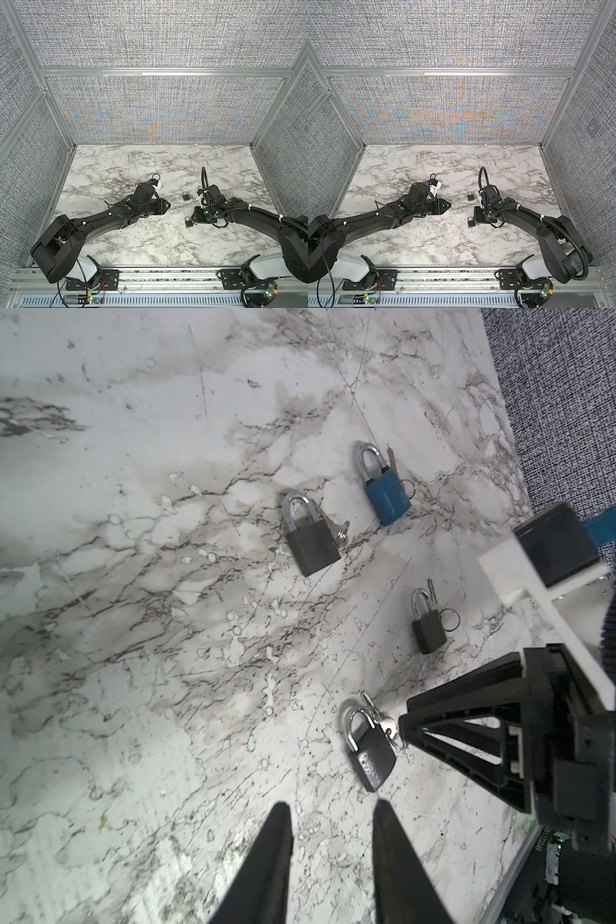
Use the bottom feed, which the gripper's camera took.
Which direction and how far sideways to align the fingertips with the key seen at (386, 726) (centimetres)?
4.5 centimetres to the right.
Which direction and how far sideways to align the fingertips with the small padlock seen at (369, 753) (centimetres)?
2.9 centimetres to the right.
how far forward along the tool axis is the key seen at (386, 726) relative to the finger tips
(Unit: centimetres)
I'd say 13.6 centimetres.
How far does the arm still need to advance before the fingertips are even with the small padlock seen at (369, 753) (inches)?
The small padlock seen at (369, 753) is 4.2 inches ahead.
